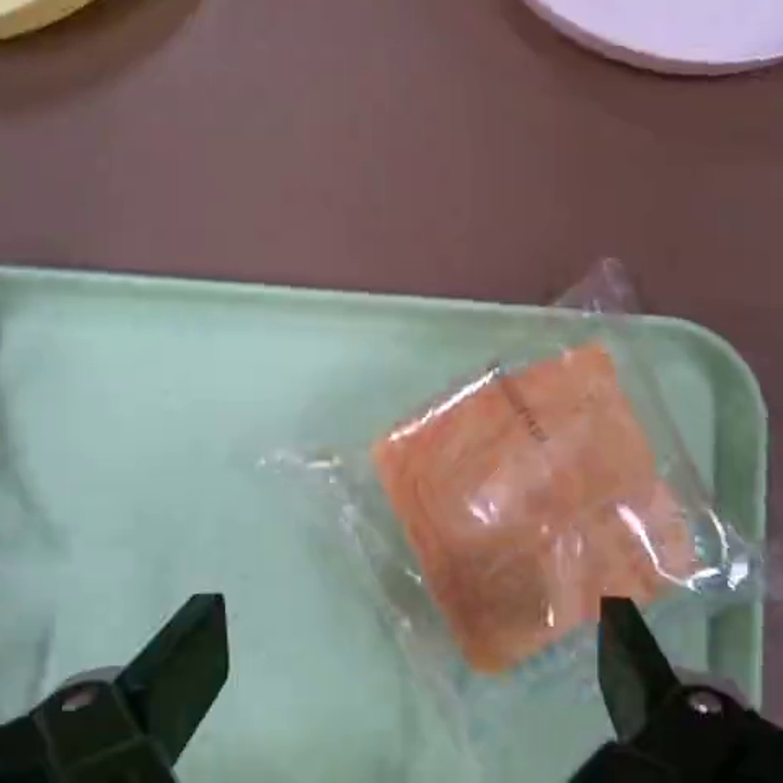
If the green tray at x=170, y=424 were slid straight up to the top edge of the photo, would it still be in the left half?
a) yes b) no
a
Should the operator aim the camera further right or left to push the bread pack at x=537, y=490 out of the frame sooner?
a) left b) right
a
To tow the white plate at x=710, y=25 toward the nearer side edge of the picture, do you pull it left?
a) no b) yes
a
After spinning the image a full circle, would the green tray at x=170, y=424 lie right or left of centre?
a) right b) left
b
